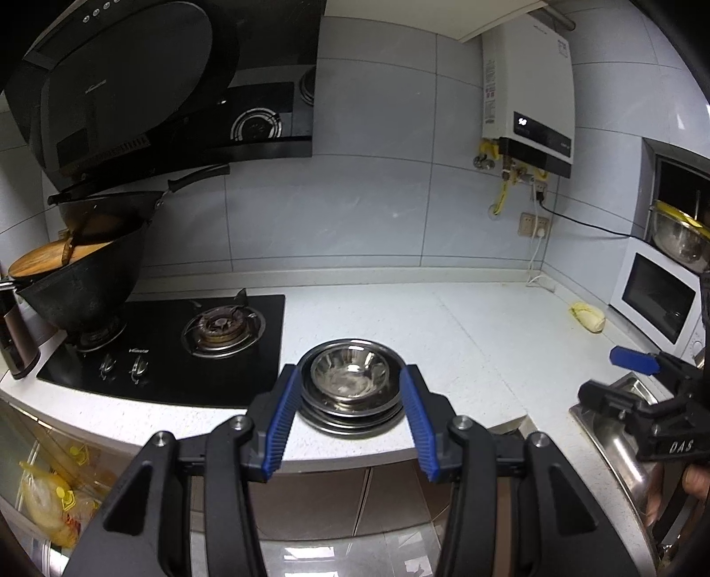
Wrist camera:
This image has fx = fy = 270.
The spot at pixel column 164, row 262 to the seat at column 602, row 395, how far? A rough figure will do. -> I don't see the seat anywhere in the frame.
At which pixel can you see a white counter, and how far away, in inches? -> column 466, row 345, 23 inches
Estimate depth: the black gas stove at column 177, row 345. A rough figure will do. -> About 20 inches.
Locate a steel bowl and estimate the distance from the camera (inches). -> column 348, row 375, 18 inches
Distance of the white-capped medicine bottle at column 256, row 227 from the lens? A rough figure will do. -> No white-capped medicine bottle in view, so I can't say.
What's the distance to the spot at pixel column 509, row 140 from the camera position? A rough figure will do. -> About 22 inches.
